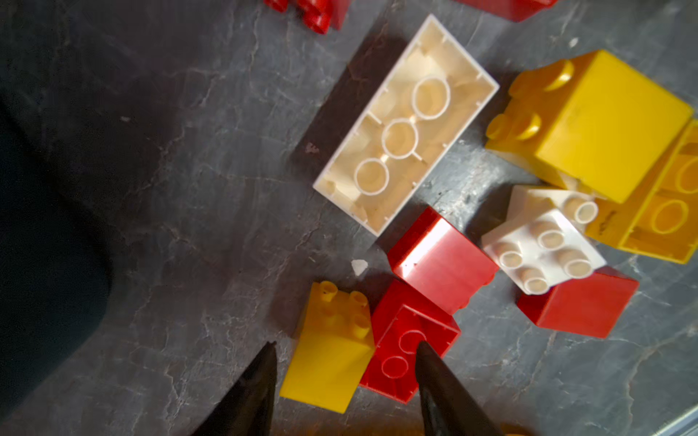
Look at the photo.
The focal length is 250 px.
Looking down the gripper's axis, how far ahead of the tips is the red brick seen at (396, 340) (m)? around 0.018 m
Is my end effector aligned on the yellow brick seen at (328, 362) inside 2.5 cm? yep
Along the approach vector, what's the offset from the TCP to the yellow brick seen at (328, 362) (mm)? around 7 mm
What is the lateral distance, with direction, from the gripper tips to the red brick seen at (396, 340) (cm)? 2.5 cm right
